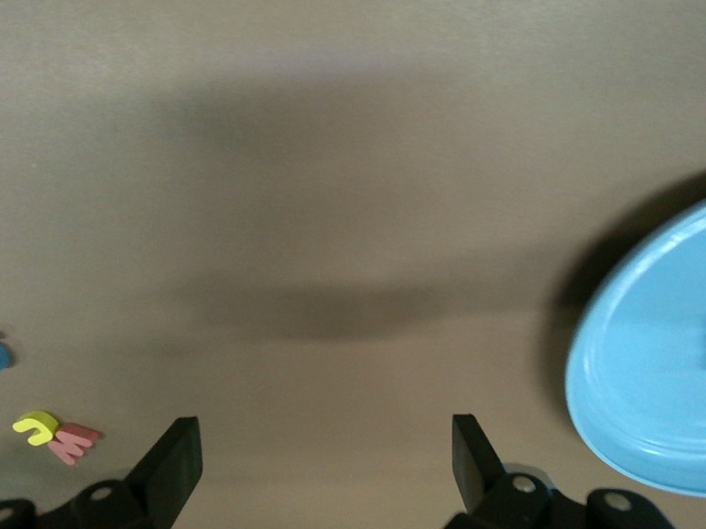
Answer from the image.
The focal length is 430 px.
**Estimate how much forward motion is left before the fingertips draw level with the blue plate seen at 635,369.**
2.7 in.

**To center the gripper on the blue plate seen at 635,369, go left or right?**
Right.

